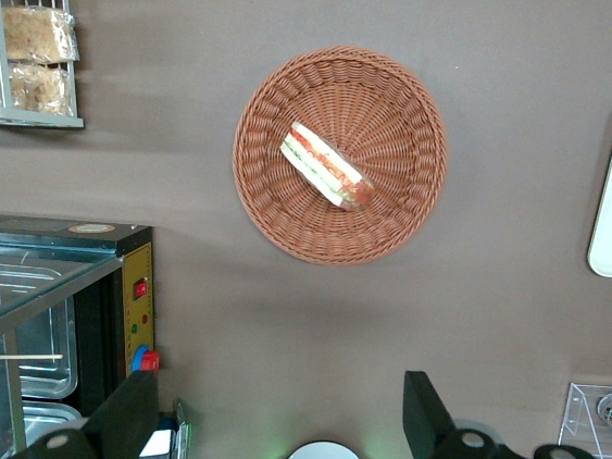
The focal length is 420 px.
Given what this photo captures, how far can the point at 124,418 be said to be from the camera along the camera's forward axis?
12.2 cm

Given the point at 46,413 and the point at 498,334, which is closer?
the point at 46,413

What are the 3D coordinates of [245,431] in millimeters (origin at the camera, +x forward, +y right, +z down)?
(730, -107, 355)

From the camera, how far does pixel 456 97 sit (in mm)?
605

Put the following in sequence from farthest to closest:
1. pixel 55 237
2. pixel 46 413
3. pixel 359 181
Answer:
pixel 46 413
pixel 55 237
pixel 359 181

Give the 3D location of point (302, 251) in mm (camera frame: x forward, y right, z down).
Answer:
(607, -5, 32)

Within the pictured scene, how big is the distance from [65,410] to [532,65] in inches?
32.21

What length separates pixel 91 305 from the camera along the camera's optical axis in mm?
548

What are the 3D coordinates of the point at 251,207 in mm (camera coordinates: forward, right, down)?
(599, -76, -31)

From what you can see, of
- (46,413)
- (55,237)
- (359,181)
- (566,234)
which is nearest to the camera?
(359,181)

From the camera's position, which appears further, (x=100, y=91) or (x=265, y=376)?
(x=265, y=376)

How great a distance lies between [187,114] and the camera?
24.96 inches

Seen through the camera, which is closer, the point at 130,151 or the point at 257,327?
the point at 130,151

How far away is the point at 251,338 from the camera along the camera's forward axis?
2.285 ft

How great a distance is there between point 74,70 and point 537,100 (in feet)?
2.212

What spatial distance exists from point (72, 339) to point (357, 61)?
20.96 inches

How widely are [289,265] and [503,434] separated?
0.469 meters

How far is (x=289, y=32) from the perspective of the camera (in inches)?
23.77

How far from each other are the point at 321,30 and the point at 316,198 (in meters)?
0.236

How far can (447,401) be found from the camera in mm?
696

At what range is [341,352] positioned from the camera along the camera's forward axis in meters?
0.691

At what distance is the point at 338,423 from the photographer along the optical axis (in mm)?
717

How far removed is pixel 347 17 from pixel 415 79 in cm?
13.9
